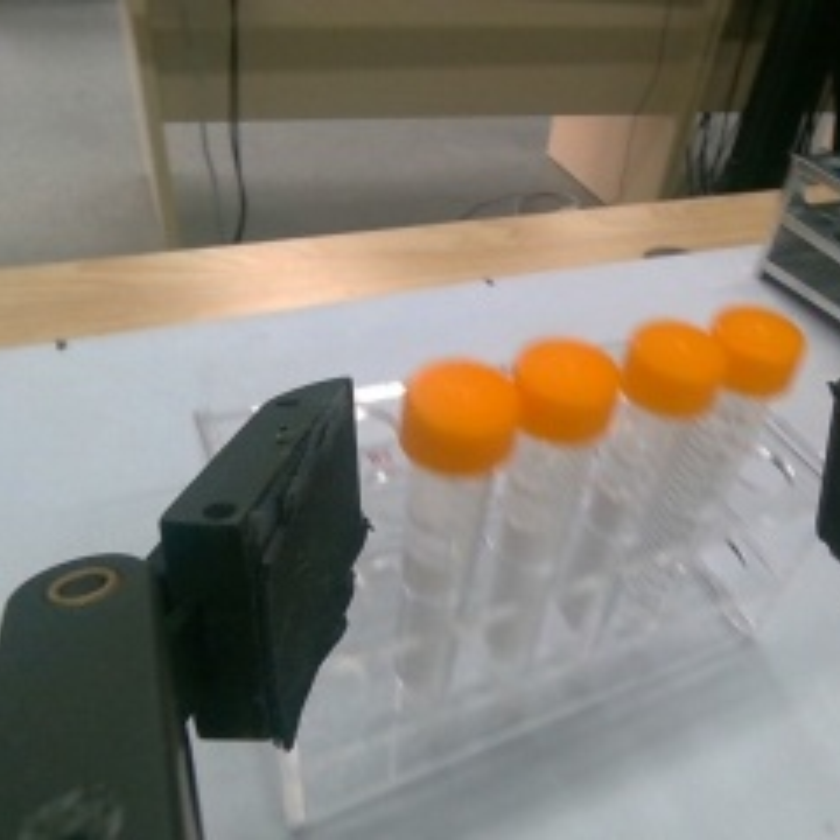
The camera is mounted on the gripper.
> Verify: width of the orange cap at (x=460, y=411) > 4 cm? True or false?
False
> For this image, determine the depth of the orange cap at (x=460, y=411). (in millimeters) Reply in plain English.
Along the camera's viewing axis, the orange cap at (x=460, y=411) is 130 mm out.
